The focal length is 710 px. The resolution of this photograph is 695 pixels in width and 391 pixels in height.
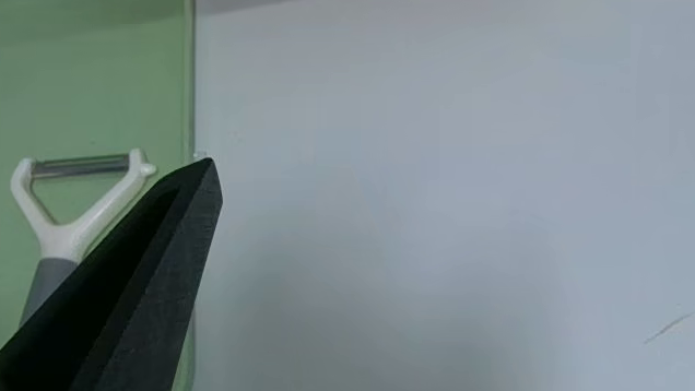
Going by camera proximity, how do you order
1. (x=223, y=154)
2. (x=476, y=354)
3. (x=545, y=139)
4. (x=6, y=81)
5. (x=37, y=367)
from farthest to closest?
(x=6, y=81), (x=223, y=154), (x=545, y=139), (x=476, y=354), (x=37, y=367)

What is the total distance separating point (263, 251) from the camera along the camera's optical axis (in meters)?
0.328

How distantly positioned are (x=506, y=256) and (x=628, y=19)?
13.9 cm

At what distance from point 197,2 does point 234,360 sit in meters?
0.199

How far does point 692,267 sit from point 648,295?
2.3cm

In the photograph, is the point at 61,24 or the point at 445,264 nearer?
the point at 445,264

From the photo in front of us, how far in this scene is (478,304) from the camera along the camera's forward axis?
0.296m

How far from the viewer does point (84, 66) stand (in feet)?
1.285

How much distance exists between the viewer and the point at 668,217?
0.963 ft

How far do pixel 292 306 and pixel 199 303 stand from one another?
4.3cm

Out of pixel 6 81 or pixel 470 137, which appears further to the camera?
pixel 6 81

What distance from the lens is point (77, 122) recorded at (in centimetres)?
37.8

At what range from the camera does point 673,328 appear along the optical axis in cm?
27.4

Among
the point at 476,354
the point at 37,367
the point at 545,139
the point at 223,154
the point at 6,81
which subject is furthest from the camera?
the point at 6,81

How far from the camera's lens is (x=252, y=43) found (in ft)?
1.243

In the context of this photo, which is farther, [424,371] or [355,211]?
[355,211]

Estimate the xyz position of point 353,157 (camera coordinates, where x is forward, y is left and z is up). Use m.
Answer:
(0.338, -0.004, 0.018)

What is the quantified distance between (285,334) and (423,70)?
0.472 ft

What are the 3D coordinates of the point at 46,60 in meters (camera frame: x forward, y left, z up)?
(0.399, 0.159, 0.072)

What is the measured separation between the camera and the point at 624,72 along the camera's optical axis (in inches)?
12.89

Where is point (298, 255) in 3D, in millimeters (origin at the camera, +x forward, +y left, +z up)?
(324, 21, -27)

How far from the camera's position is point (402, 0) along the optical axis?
1.218ft

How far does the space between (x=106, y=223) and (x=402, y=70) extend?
0.159 metres
